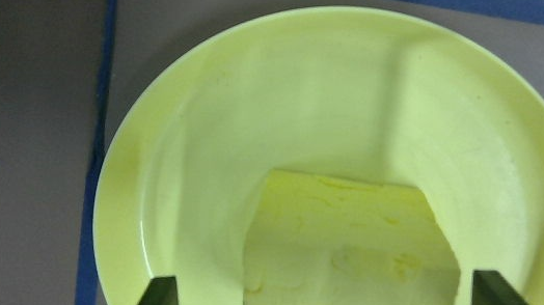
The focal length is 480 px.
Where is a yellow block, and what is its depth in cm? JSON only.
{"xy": [350, 272], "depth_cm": 13.8}
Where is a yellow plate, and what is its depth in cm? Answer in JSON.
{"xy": [211, 133], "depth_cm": 19.4}
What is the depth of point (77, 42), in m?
0.198
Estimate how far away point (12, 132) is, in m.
0.210
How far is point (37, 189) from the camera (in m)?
0.214
